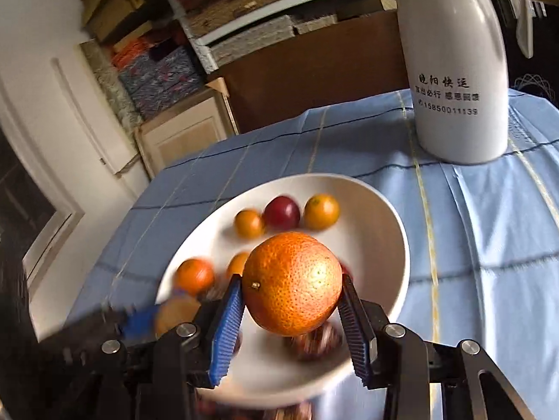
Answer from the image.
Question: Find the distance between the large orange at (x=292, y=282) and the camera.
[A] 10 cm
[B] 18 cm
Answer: [A]

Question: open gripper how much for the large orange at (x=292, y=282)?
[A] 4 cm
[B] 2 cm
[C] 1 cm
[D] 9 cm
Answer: [A]

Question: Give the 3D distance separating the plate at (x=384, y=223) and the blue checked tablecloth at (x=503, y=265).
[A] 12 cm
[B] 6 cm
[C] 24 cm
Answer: [A]

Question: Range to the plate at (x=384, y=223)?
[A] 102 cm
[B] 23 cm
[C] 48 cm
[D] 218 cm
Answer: [B]

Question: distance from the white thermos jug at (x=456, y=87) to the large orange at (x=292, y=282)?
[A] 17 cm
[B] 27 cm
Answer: [B]

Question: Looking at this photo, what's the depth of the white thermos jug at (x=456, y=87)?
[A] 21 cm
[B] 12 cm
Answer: [A]

